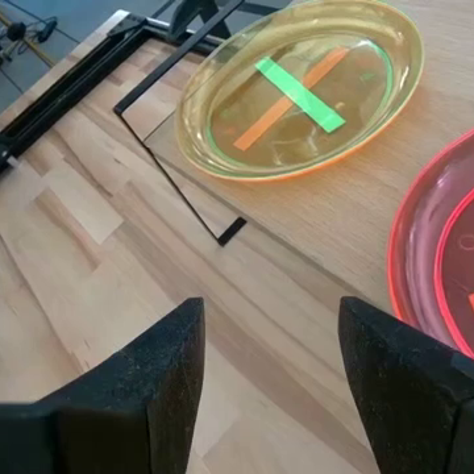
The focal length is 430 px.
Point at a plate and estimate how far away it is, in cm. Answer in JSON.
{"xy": [302, 86], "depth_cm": 27.3}
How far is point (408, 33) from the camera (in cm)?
24.6
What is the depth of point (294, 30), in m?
0.300
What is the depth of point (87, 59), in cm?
73.3
